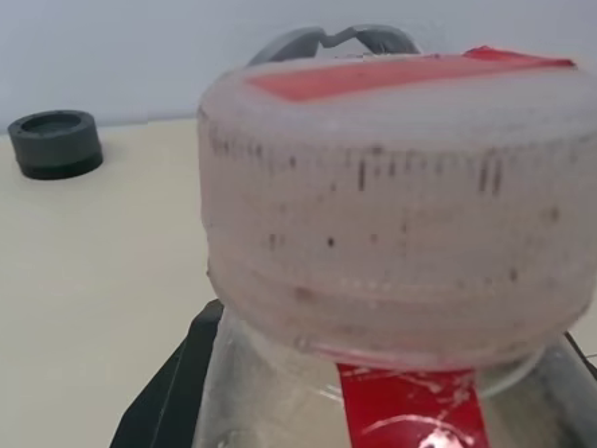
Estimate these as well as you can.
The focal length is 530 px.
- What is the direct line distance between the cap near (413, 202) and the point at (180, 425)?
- 4.5 centimetres
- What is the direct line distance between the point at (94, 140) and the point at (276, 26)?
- 20.1 centimetres
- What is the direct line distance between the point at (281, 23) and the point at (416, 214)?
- 46.2 centimetres
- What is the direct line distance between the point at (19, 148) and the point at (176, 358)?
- 38.1 centimetres
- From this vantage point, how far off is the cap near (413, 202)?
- 8.0 centimetres
